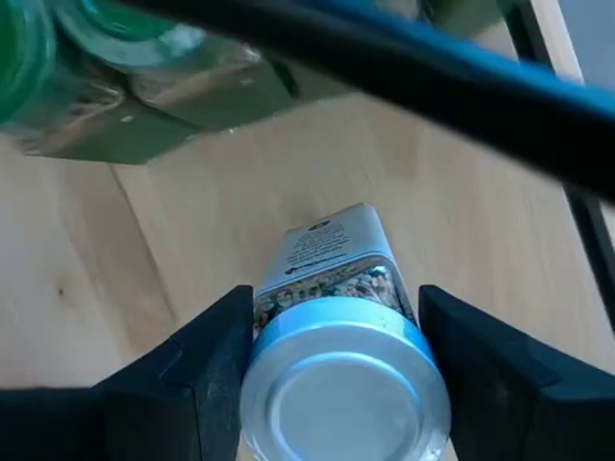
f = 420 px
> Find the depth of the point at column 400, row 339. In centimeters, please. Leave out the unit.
8
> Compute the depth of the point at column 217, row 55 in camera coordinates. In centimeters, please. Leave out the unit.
10
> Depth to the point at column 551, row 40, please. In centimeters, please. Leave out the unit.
20
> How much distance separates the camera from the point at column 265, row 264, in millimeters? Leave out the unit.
207
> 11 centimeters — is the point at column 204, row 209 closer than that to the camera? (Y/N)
N.
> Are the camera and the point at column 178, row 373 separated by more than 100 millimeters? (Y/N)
N.
